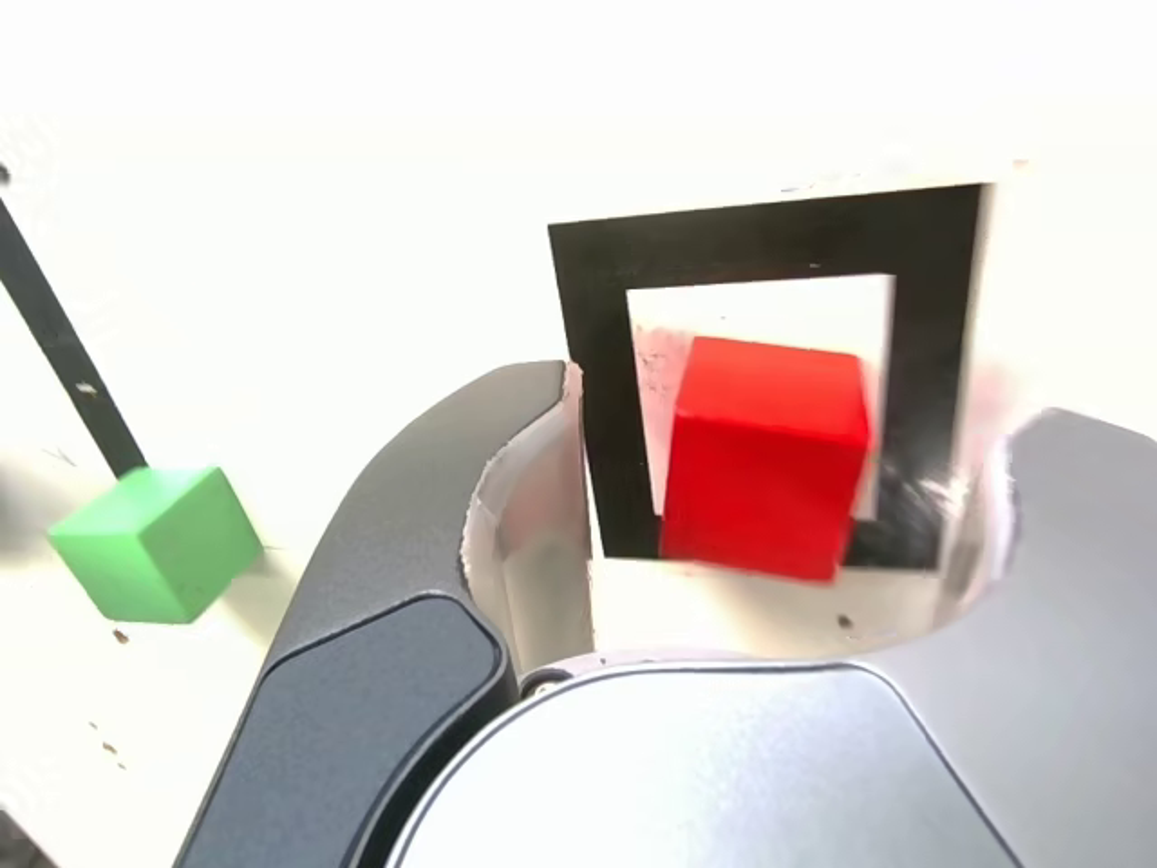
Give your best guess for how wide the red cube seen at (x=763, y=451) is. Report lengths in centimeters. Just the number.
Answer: 3.9
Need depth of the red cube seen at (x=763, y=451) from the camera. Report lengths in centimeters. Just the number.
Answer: 14.7
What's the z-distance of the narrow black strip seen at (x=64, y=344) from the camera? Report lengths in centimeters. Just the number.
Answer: 23.8
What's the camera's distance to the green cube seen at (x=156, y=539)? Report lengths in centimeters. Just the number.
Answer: 22.4
